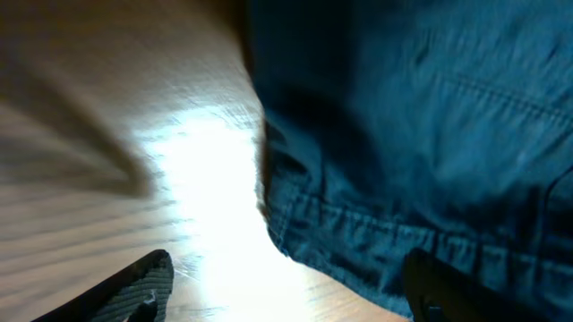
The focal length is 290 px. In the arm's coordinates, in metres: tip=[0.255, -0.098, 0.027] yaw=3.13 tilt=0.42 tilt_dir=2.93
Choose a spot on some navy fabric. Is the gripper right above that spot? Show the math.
Navy fabric: pixel (414, 88)
Where the gripper would land: (250, 196)
Error right in the image ≈ 0.063 m
Error up in the image ≈ 0.045 m
Image right, in the arm's axes = (cos(yaw), sin(yaw)) = (cos(3.13), sin(3.13)) = (-1.000, 0.012)
Image up, in the arm's axes = (-sin(yaw), cos(yaw)) = (-0.012, -1.000)
Move = error right × image right + error up × image up = 0.063 × (-1.000, 0.012) + 0.045 × (-0.012, -1.000) = (-0.064, -0.044) m
Goal = tip + move = (0.255, -0.098) + (-0.064, -0.044) = (0.191, -0.142) m
Distance to move = √((-0.064)² + (-0.044)²) = 0.078 m
Lined up (within 0.02 m)? 0.078 ≥ 0.02, so no
